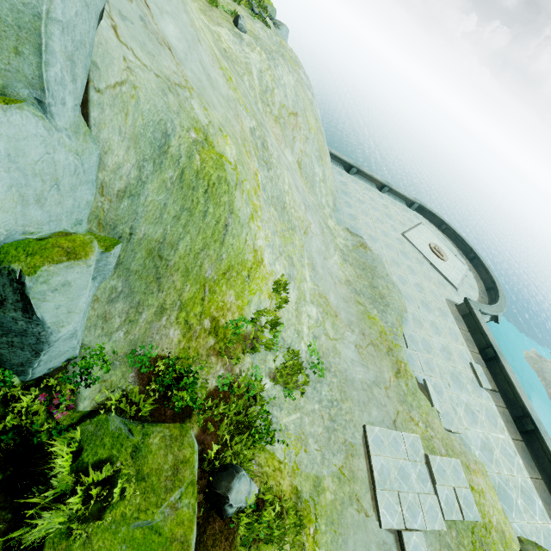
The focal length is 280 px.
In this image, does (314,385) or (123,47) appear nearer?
(123,47)

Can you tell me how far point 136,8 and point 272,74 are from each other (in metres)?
9.51

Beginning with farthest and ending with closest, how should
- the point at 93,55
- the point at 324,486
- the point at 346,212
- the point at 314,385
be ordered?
the point at 346,212
the point at 314,385
the point at 324,486
the point at 93,55

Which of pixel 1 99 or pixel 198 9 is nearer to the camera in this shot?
pixel 1 99

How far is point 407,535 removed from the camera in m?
7.19

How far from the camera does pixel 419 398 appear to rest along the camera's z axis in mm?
10727

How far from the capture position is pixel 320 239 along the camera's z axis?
1238cm

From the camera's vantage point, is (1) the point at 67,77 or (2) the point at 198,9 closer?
(1) the point at 67,77

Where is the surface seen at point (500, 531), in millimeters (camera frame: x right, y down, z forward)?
(7201, 8193, 8812)

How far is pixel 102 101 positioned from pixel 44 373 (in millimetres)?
4758

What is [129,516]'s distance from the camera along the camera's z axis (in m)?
4.18

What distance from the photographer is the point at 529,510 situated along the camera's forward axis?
10.8m

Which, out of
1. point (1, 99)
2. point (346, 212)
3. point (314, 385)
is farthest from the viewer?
point (346, 212)

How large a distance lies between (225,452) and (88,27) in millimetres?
7060

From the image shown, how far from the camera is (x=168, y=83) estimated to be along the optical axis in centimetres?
457

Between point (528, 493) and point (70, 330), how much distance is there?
1723 cm

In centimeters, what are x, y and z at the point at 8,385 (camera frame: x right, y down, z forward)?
(-442, 181, 455)

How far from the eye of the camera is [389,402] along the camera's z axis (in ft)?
32.2

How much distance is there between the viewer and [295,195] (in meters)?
10.5

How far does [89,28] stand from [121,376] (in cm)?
562

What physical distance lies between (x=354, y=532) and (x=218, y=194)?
28.1ft

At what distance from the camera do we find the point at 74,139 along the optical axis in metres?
3.71

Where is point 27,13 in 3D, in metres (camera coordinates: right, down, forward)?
(-2.42, -2.56, 2.69)
